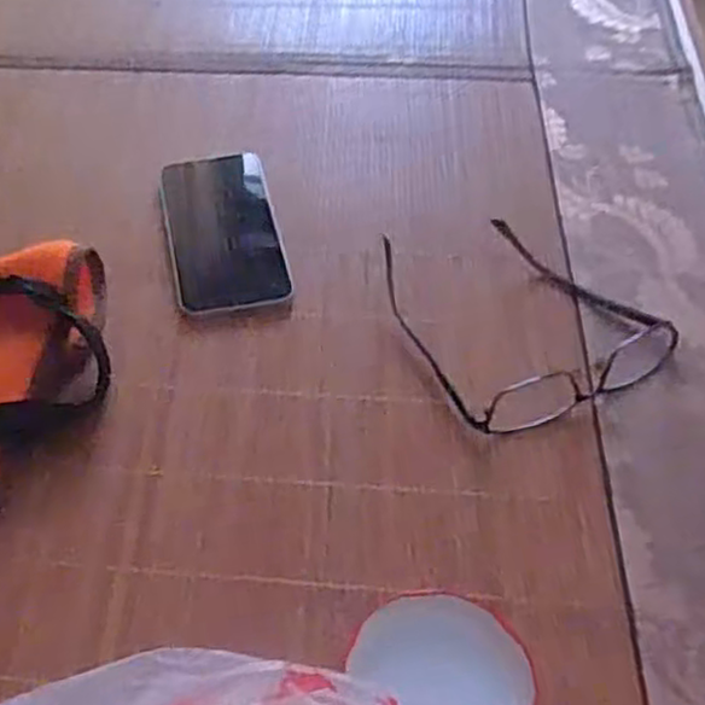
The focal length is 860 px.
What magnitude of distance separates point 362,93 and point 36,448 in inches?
15.46

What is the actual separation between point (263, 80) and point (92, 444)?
1.187 ft

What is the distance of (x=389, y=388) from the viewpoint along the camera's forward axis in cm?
49.1

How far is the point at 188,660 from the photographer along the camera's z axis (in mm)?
316

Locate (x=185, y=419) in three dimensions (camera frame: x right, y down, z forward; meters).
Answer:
(-0.095, 0.038, 0.475)

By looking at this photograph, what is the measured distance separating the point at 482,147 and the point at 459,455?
0.921ft

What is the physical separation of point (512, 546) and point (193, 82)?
17.62 inches

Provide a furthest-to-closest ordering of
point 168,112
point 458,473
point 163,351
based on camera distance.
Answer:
point 168,112 → point 163,351 → point 458,473

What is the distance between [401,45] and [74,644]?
554mm

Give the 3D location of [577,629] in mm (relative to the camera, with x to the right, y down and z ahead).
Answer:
(105, 131, 407)

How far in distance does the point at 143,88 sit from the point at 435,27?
0.253m

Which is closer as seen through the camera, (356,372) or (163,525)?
(163,525)

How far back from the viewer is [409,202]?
24.16 inches

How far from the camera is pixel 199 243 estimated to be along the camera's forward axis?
0.568 metres

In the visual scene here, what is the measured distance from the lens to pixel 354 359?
1.657ft

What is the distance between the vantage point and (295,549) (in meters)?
0.425

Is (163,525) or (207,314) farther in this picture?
(207,314)

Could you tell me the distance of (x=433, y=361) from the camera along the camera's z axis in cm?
50.5

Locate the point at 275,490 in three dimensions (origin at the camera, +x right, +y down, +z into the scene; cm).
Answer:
(-4.1, 7.3, 44.7)

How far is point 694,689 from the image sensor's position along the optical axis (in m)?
0.390

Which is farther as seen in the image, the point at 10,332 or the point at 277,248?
the point at 277,248

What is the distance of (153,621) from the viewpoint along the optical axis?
0.393 metres

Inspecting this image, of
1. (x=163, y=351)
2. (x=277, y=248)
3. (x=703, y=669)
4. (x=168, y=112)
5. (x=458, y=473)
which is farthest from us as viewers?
(x=168, y=112)
